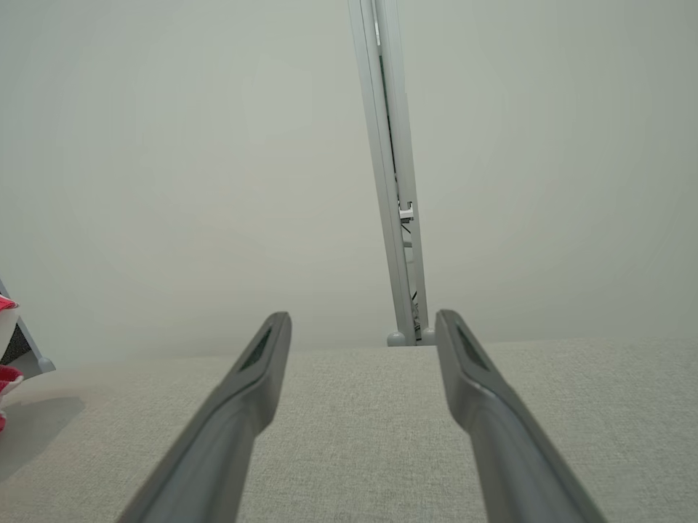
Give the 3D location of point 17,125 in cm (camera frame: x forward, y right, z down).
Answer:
(76.0, -69.3, -28.6)

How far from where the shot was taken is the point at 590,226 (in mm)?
609

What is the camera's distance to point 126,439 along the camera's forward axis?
1.140 feet

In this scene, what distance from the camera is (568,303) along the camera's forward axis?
655mm

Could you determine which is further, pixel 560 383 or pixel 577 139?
pixel 577 139

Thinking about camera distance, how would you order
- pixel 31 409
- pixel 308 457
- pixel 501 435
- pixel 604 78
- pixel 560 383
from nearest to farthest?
1. pixel 501 435
2. pixel 308 457
3. pixel 560 383
4. pixel 31 409
5. pixel 604 78

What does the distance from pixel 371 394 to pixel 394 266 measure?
0.38 meters

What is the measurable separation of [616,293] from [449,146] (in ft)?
1.34

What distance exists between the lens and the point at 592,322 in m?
0.66

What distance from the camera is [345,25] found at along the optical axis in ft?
1.96

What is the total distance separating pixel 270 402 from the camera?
0.08m

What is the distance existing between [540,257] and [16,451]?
78.7cm

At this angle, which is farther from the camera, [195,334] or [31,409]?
[195,334]

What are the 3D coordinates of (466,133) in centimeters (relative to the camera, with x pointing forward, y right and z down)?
(61.3, 19.7, -21.5)

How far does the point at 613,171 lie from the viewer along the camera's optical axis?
0.58 metres

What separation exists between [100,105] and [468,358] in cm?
87.4

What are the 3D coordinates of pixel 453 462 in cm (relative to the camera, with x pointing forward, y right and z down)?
(25.6, 7.8, 15.2)

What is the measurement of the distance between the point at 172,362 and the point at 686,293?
0.88 metres

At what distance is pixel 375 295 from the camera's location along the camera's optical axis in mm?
728

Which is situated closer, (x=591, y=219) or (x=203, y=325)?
(x=591, y=219)

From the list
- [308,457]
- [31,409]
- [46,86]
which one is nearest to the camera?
[308,457]

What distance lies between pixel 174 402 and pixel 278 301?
1.235 feet

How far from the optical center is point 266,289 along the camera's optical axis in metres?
0.77
